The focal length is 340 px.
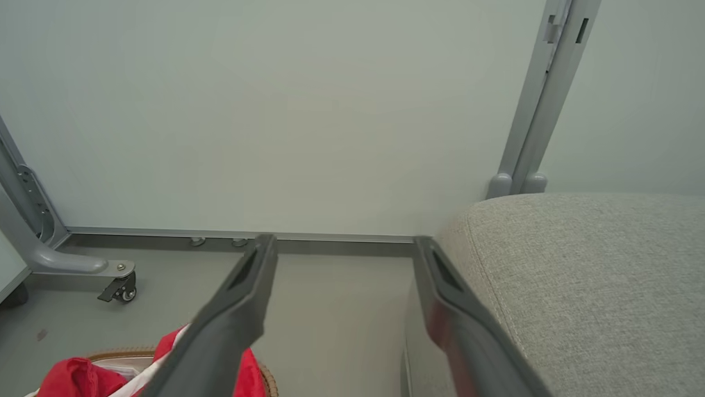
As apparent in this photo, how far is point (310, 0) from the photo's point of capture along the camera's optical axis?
1.683ft

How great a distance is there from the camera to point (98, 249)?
79.2 cm

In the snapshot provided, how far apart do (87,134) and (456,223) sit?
2.237ft

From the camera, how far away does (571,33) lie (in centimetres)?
54.2

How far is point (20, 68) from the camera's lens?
1.813 ft

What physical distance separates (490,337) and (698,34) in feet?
2.402

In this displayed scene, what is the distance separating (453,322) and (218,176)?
2.181 ft

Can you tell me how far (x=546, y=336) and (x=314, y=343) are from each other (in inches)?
17.49

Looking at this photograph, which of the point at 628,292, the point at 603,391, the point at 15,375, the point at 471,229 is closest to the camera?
the point at 603,391

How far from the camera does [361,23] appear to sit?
532 millimetres

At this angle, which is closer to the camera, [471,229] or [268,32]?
[471,229]

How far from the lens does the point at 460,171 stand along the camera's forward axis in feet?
2.182

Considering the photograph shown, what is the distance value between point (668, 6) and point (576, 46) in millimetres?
129

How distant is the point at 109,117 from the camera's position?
0.603 metres

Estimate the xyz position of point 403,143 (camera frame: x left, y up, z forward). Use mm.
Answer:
(-92, 99, 635)

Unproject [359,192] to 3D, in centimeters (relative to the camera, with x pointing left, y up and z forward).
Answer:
(-1.4, 1.2, 69.1)

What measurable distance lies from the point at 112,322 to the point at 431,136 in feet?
2.318

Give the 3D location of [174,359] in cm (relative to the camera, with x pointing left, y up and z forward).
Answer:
(3.5, -3.2, 6.4)

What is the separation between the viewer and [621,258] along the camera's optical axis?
28.6 cm

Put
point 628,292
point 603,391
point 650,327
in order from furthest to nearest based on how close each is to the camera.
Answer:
point 628,292
point 650,327
point 603,391

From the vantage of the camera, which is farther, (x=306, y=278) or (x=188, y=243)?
(x=188, y=243)

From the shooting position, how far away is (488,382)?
6.3 cm

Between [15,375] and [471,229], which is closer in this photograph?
[471,229]
